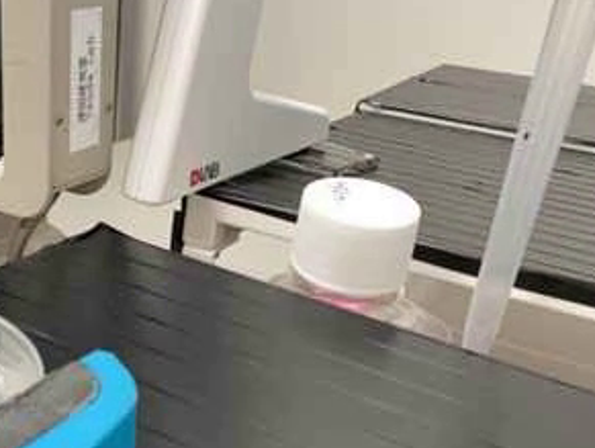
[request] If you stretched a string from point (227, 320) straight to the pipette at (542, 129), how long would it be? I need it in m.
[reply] 0.109 metres
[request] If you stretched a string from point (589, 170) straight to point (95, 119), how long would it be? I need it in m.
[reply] 0.264 metres
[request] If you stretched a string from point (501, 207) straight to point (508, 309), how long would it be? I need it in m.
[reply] 0.042 metres
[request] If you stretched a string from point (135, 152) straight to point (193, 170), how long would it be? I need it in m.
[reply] 0.023 metres
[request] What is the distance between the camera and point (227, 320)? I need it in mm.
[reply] 254 millimetres
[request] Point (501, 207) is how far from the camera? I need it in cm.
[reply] 29.3 centimetres
